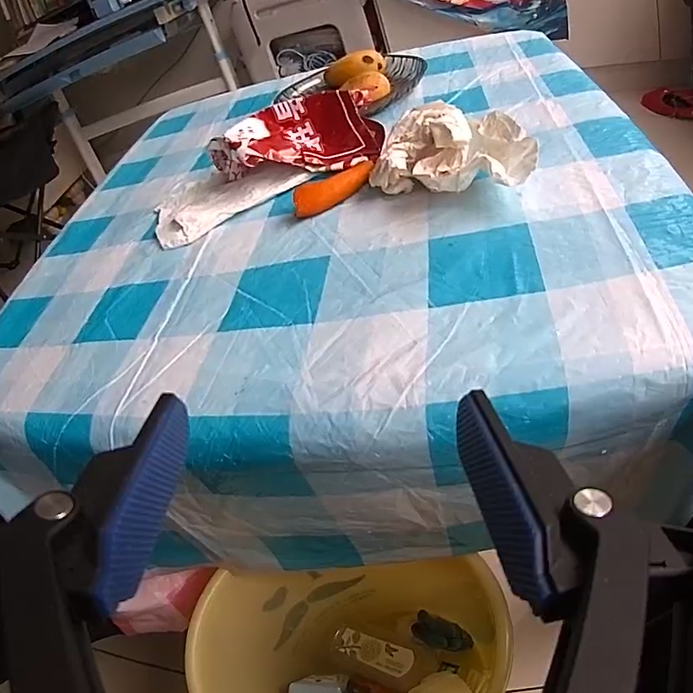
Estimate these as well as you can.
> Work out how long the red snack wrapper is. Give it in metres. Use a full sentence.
Lengthwise, the red snack wrapper comes in at around 0.130 meters.
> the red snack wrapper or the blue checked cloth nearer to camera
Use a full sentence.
In the comparison between the red snack wrapper and the blue checked cloth, the closer to the camera is the blue checked cloth.
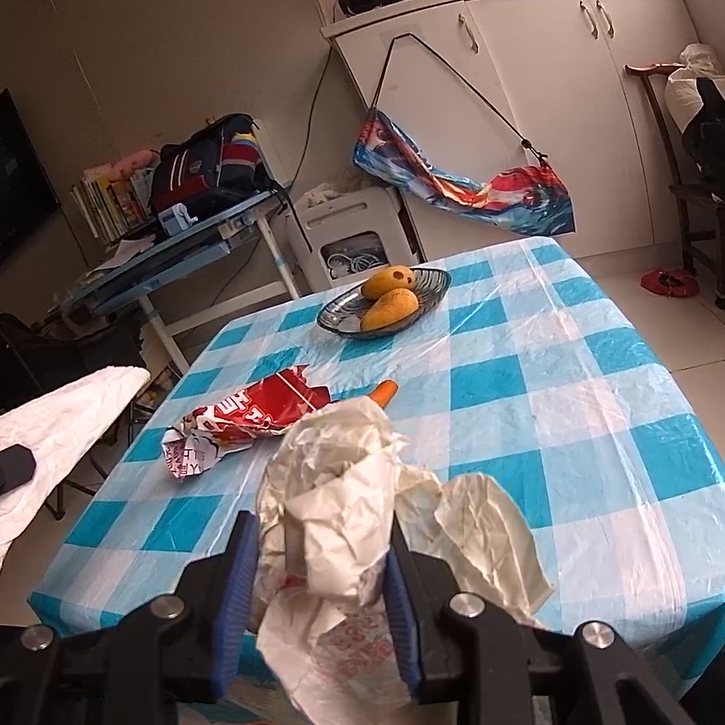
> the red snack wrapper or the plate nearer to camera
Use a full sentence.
In the comparison between the red snack wrapper and the plate, the closer to the camera is the red snack wrapper.
